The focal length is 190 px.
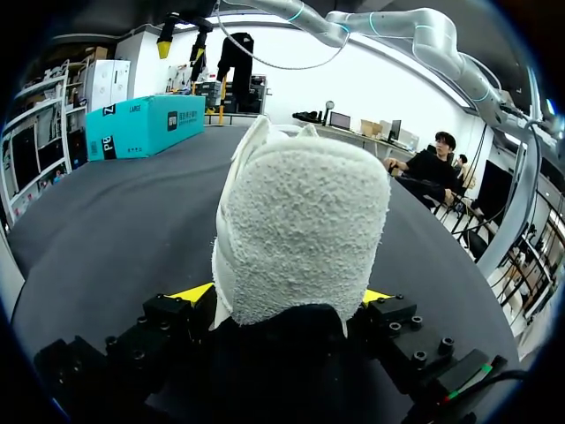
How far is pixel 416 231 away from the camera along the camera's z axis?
24.5cm

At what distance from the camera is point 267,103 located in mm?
2623

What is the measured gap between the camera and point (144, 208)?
0.195 m

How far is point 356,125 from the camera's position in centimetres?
280.8

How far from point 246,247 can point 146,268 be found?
0.417 ft

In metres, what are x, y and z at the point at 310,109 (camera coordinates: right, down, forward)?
(0.484, -1.762, 2.678)

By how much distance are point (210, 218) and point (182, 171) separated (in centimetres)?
16.4

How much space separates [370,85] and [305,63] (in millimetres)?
1196

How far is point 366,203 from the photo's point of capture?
0.056 meters

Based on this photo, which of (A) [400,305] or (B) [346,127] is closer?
(A) [400,305]

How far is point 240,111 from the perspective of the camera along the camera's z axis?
2379mm

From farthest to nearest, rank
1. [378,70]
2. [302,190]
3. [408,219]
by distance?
[378,70]
[408,219]
[302,190]

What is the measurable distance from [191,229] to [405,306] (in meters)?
0.192

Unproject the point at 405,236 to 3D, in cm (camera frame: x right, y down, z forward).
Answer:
(18.4, 2.9, 23.0)

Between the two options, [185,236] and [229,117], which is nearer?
[185,236]

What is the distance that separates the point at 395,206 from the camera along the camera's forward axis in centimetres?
31.3

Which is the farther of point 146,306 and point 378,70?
point 378,70

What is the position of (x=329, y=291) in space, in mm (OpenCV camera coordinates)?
(19, 29, 66)

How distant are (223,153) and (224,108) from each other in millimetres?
2480

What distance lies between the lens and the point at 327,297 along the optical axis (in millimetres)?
66

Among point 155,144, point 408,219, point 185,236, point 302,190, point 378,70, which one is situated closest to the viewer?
point 302,190

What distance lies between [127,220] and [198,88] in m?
2.935

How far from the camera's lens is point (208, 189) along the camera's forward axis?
0.256 metres
